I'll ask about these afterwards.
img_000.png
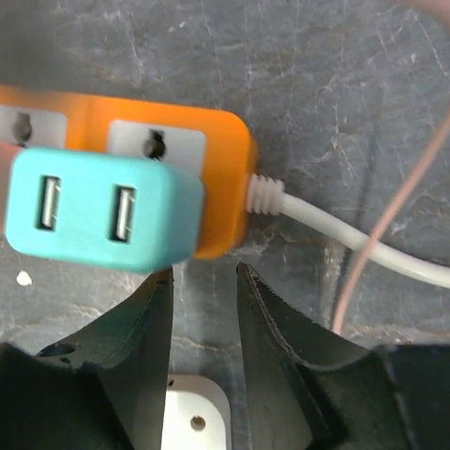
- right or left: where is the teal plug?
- Left.
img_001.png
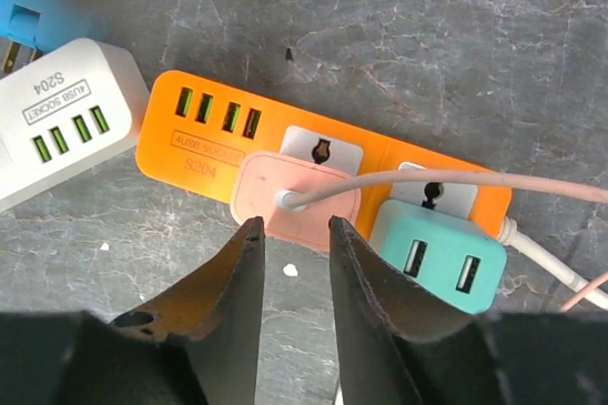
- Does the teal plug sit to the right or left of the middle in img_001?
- Right.
